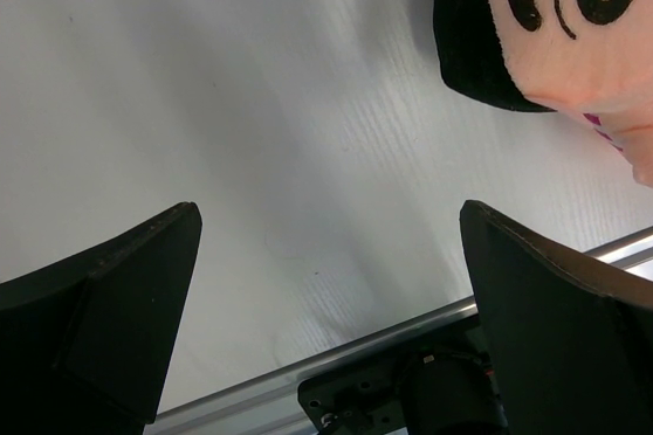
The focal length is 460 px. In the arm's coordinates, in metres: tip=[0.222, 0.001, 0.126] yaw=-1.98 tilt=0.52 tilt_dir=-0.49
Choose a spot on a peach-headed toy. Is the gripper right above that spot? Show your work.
Peach-headed toy: at (565, 2)
Spot straight below the gripper: (322, 119)
Error right in the picture ~ 0.084 m
Error up in the picture ~ 0.064 m
Picture right, in the arm's axes = (cos(yaw), sin(yaw)) = (cos(-1.98), sin(-1.98)) = (-0.398, -0.917)
Picture up, in the arm's axes = (-sin(yaw), cos(yaw)) = (0.917, -0.398)
Move = error right * picture right + error up * picture up = 0.084 * (-0.398, -0.917) + 0.064 * (0.917, -0.398) = (0.025, -0.103) m
Goal = tip + move = (0.222, 0.001) + (0.025, -0.103) = (0.247, -0.102) m
Distance to move = sqrt(0.025**2 + (-0.103)**2) = 0.106 m
Lined up (within 0.02 m)? 0.106 >= 0.02, so no
